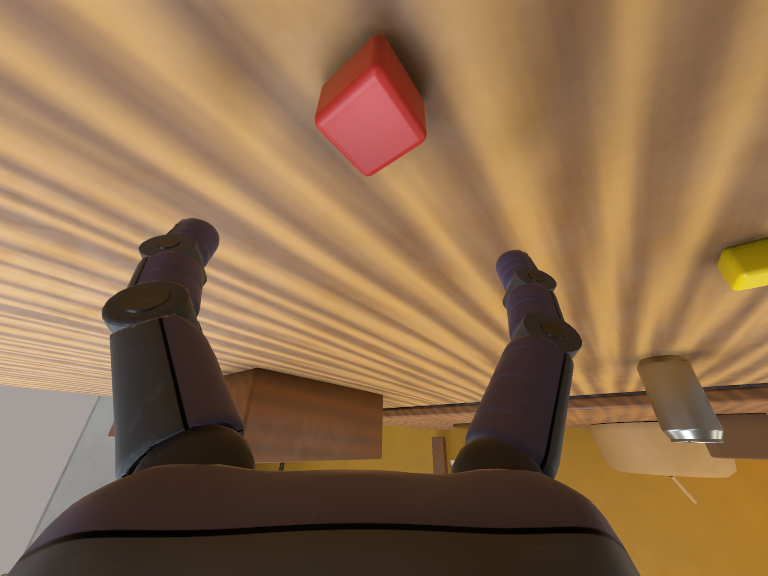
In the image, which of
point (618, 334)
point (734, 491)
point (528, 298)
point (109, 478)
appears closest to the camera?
point (528, 298)

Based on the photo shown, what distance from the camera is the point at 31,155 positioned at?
0.540 feet

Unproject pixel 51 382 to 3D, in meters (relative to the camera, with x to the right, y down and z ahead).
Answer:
(-0.993, 0.282, 0.847)

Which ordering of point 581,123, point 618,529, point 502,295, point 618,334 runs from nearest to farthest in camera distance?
point 581,123
point 502,295
point 618,334
point 618,529

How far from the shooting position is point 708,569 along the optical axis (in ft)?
4.418

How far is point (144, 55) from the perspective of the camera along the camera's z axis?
121 millimetres

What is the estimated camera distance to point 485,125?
5.67 inches

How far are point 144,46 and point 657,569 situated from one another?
2503mm

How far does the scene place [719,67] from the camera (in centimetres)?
12.0

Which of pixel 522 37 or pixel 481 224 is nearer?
pixel 522 37

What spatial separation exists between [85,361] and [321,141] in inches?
31.11

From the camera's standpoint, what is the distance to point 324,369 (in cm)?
62.7

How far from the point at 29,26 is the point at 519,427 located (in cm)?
22.2

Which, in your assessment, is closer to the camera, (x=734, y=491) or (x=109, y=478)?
(x=734, y=491)

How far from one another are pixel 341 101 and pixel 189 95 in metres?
0.083

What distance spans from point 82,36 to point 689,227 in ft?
1.185

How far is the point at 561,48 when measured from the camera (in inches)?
4.55

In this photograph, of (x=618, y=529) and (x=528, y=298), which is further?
(x=618, y=529)

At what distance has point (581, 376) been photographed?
0.636 m

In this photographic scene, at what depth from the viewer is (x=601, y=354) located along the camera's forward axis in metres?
0.486

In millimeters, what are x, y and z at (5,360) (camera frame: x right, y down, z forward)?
(-817, 156, 612)

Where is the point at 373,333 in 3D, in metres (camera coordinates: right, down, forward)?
(-0.015, 0.067, 0.417)

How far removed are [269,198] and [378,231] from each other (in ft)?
0.260
